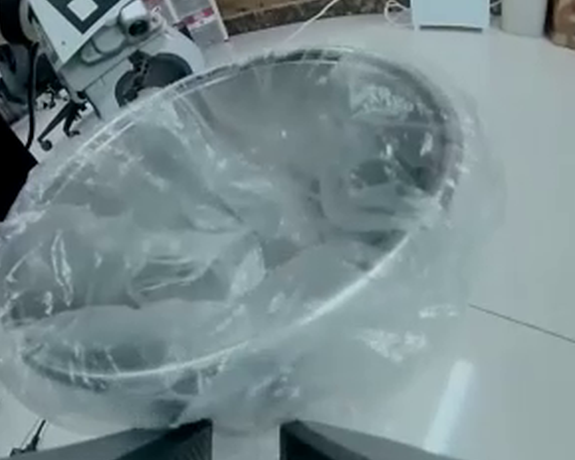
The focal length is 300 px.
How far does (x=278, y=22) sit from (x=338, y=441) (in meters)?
2.139

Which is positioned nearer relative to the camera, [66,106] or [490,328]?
[490,328]

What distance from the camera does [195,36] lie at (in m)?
1.742

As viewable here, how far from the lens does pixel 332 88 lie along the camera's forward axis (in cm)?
19.5

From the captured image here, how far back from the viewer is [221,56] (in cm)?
154.6

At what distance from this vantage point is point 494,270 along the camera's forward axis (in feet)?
1.213

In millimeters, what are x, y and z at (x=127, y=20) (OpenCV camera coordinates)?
(-122, -175, 201)

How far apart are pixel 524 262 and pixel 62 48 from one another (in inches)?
22.06

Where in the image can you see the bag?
(207, 225)

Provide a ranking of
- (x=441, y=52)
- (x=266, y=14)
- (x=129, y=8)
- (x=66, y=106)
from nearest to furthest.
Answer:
(x=129, y=8)
(x=441, y=52)
(x=66, y=106)
(x=266, y=14)

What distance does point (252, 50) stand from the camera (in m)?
1.439

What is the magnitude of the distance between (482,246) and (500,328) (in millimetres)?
124

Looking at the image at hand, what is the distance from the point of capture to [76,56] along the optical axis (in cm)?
20.0

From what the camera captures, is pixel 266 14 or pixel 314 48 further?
pixel 266 14

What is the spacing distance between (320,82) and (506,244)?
368mm

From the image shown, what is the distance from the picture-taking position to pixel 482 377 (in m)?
0.285

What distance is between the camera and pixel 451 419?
265 millimetres

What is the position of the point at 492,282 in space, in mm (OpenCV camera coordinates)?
(274, 62, 360)
